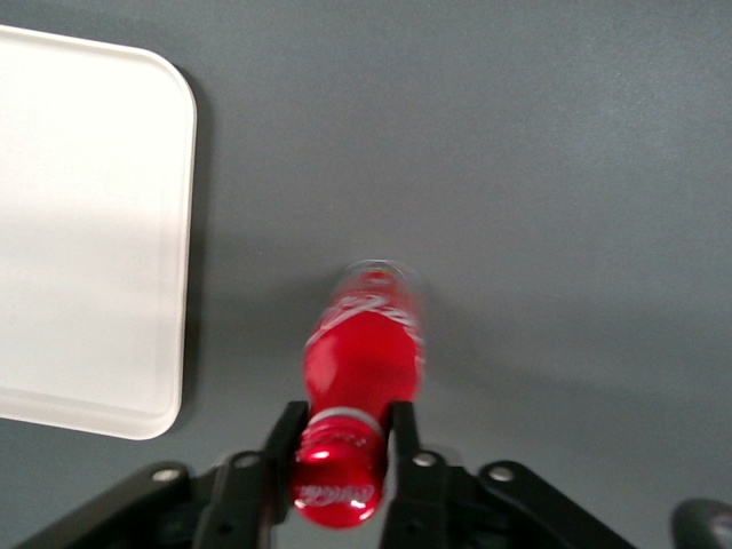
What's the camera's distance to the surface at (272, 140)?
The surface at (272, 140) sits about 11.0 inches away.
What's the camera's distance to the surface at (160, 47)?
The surface at (160, 47) sits about 10.6 inches away.
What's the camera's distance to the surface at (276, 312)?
The surface at (276, 312) sits about 12.1 inches away.
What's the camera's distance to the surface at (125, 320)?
The surface at (125, 320) sits about 12.3 inches away.
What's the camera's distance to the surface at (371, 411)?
The surface at (371, 411) sits about 5.4 inches away.
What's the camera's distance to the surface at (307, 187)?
The surface at (307, 187) sits about 11.2 inches away.
